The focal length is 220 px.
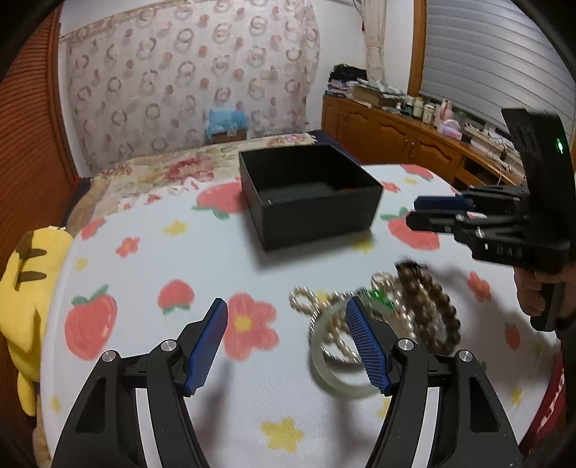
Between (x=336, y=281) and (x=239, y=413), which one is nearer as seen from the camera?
(x=239, y=413)

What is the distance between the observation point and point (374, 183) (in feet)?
0.716

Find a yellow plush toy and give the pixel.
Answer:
(25, 273)

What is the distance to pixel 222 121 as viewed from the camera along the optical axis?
1.667m

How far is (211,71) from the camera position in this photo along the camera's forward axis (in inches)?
53.82

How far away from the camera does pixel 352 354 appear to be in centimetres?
14.4

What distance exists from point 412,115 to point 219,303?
1.960 m

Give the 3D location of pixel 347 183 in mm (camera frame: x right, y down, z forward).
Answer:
(76, -78, 266)

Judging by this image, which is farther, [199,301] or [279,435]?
[199,301]

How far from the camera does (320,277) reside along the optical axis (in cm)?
19.6

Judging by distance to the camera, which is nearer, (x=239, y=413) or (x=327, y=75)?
(x=239, y=413)

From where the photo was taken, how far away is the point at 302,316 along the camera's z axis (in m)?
0.168

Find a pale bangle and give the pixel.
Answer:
(324, 374)

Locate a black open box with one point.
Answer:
(309,190)

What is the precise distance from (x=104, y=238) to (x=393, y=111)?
1.821 m

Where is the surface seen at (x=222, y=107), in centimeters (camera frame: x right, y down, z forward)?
(-58.8, -123.4, 164.8)

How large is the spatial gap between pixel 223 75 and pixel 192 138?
0.642 m

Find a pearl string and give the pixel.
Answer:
[309,298]

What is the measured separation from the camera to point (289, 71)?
1.566 m

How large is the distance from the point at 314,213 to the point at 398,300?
0.108m

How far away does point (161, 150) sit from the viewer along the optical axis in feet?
5.375
